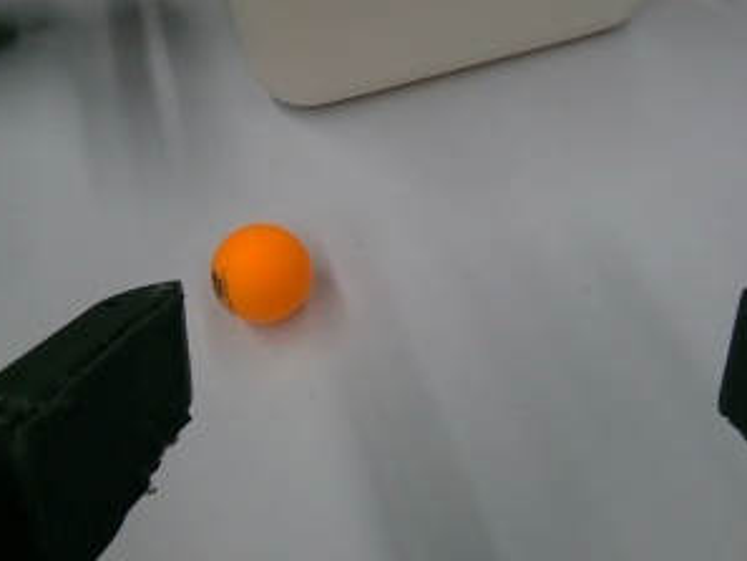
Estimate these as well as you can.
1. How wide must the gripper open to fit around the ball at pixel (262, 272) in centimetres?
Around 3.8 cm
